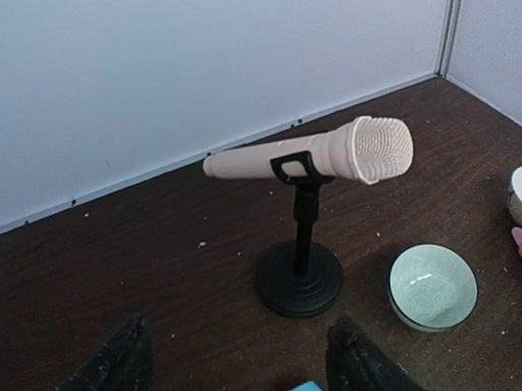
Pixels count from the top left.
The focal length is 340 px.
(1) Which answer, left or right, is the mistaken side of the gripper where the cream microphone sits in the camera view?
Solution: left
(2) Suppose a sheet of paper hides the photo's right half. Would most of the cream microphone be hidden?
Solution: yes
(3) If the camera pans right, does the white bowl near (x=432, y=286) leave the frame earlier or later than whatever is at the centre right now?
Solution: later
